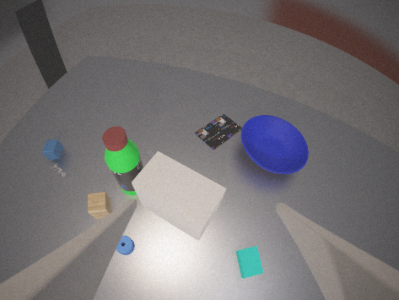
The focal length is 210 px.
Operator: If I'm looking through this camera, how far away is the block at (178, 194)?
Robot: Roughly 24.2 cm.
Operator: The bottle at (122, 158) or the bolt at (57, 168): which one is nearer the camera?
Robot: The bottle, by the look of it.
Operator: Estimate the distance from the camera to the card at (219, 131).
Robot: It's 40.9 cm away.
Operator: Are the camera and the gear at (127, 247) separated by more than 50 cm? True or false?
Robot: False
Operator: Judging from the image, how far is the gear at (127, 247) from the bottle at (122, 158)?
Robot: approx 12.5 cm
Operator: how far away is point (105, 286) from the camera in this shot
Robot: Its depth is about 22.8 cm.
Operator: What is the true 3D distance from point (185, 106) to the block at (178, 194)?
Robot: 25.3 cm
